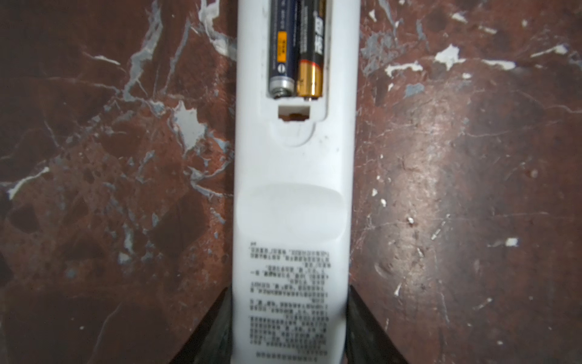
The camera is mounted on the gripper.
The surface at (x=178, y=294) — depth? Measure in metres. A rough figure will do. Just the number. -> 0.10
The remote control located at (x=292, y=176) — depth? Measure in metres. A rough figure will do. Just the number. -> 0.08
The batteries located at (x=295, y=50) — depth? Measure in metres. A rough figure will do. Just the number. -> 0.08
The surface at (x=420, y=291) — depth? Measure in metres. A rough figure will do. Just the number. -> 0.10
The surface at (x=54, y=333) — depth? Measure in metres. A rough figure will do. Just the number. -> 0.11
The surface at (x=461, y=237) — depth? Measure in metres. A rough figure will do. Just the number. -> 0.09
